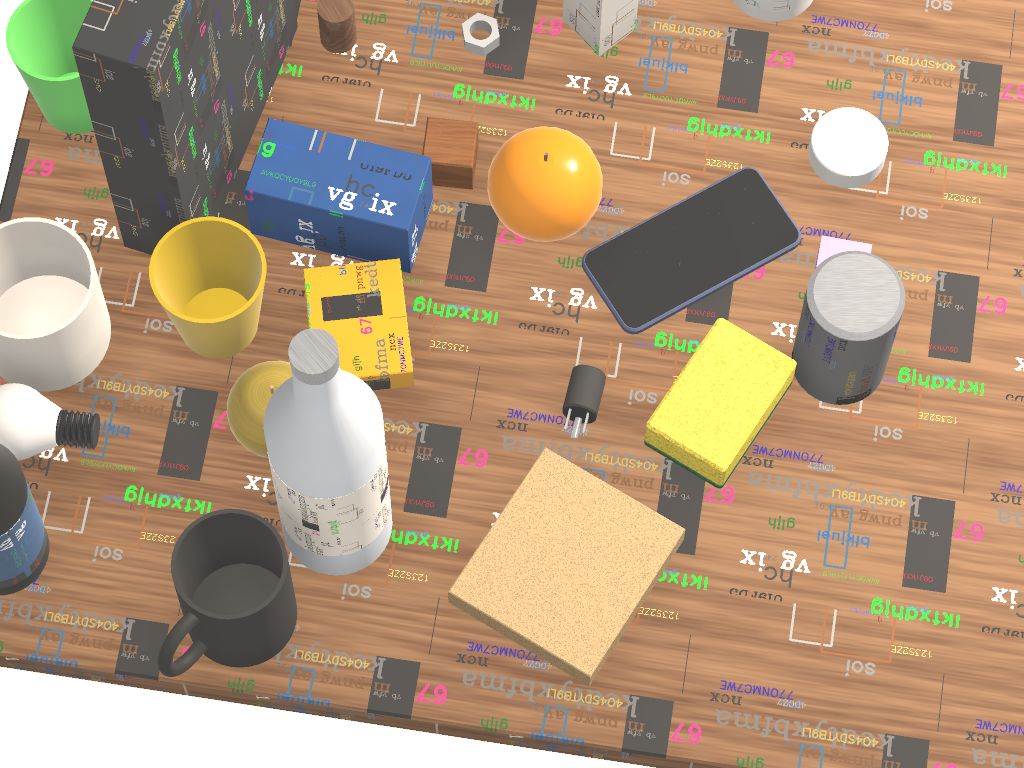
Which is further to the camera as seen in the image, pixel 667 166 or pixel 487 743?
pixel 487 743

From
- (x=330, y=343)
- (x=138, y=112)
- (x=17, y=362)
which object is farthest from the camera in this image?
(x=17, y=362)

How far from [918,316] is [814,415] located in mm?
108

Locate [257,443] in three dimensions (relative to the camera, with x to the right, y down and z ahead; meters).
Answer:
(-0.174, 0.041, 2.074)

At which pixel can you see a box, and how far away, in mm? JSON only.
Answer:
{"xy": [177, 101], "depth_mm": 1977}

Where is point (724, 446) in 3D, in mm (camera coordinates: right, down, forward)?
(146, 43, 2083)

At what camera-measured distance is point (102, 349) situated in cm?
213.5

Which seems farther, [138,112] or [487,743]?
[487,743]

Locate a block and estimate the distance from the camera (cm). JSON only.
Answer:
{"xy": [452, 151], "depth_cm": 216.7}

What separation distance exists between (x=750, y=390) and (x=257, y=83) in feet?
1.37

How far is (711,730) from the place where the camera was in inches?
80.41

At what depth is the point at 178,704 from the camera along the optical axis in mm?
2857

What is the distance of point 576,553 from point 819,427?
0.20m

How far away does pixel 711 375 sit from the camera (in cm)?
210.3

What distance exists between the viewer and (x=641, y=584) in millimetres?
2057

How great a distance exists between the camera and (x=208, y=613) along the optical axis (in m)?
1.96

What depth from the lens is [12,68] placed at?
311.6cm

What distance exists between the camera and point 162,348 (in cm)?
214.8

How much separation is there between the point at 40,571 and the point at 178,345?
7.52 inches
